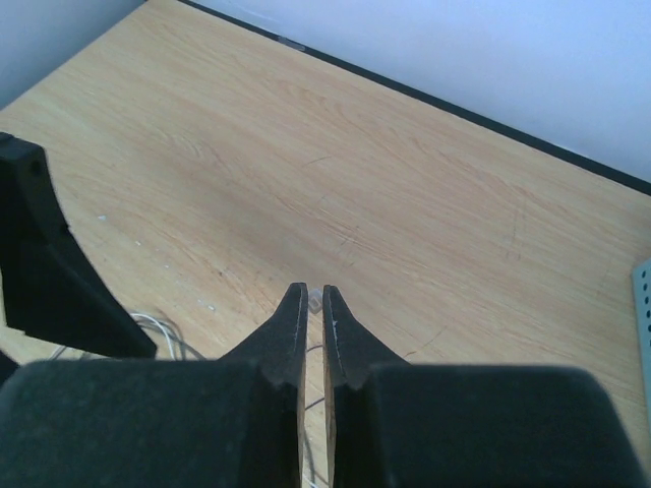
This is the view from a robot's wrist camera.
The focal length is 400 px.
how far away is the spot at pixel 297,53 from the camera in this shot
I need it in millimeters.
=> ~629mm.
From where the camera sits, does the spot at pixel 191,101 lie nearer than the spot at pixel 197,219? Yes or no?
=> No.
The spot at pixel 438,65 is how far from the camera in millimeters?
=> ~565mm.
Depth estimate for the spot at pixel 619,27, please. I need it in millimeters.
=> ~417mm.
